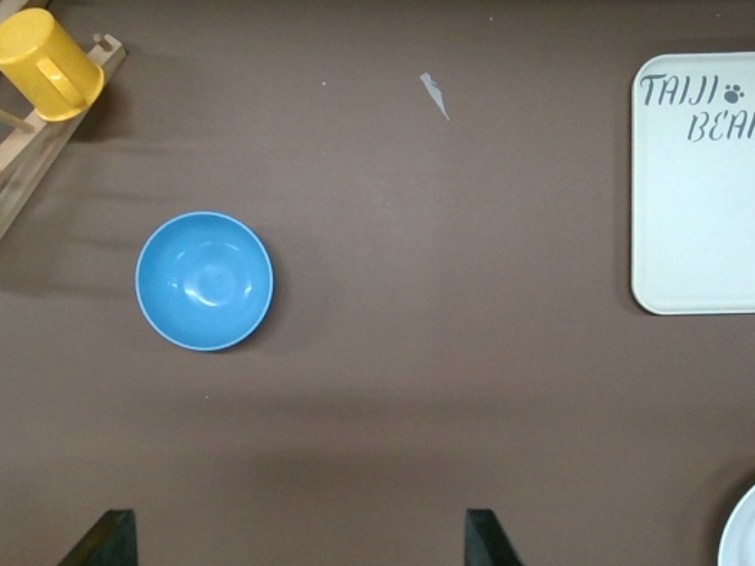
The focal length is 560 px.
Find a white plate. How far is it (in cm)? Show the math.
Location: (711, 111)
Edges: (711, 53), (711, 312)
Apparent span = 312 - 53 = 259 px
Actual span ≈ 26.2 cm
Depth = focal length · actual span / apparent span = 560 · 26.2 / 259 = 56.6 cm
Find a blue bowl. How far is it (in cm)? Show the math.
Location: (204, 272)
Edges: (205, 211), (205, 349)
Apparent span = 349 - 211 = 138 px
Actual span ≈ 13.6 cm
Depth = focal length · actual span / apparent span = 560 · 13.6 / 138 = 55.2 cm
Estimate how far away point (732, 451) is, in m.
0.58
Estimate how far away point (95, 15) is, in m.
0.57
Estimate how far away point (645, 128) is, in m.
0.56
